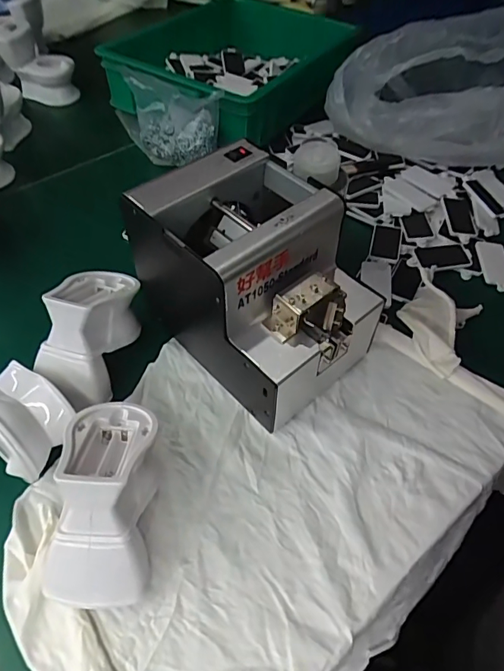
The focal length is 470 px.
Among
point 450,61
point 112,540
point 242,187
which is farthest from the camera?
point 450,61

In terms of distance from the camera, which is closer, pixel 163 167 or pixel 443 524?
pixel 443 524

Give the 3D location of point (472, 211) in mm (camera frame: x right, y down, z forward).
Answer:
(263, -149, 555)

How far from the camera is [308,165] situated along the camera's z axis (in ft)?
1.333

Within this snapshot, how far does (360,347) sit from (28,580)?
317 mm

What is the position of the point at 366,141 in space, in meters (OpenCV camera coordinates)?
(0.136, -0.231, 0.555)

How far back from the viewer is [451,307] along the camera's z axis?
43.1 cm

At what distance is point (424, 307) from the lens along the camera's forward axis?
1.436 feet

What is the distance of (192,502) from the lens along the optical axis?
14.03 inches

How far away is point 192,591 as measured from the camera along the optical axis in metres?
0.320

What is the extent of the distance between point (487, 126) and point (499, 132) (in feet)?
0.069

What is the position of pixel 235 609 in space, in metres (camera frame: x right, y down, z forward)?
(-0.011, 0.185, 0.315)

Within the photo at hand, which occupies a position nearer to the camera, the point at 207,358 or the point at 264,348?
the point at 264,348

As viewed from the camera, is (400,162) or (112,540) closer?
(112,540)

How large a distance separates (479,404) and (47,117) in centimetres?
72.9

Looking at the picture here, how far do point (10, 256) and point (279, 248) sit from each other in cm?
41.5

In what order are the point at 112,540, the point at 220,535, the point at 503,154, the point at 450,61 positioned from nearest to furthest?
1. the point at 112,540
2. the point at 220,535
3. the point at 450,61
4. the point at 503,154

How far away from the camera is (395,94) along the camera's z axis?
0.585 m

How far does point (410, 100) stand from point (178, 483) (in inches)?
21.63

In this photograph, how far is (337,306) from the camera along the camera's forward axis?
359 millimetres

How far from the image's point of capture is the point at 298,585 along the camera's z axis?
1.061ft

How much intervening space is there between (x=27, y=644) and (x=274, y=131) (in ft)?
2.084

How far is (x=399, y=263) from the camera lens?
50.7 centimetres
